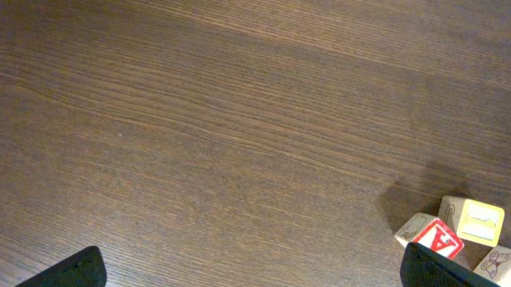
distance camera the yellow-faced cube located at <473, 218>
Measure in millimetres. 228 mm
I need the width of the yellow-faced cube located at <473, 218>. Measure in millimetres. 29 mm
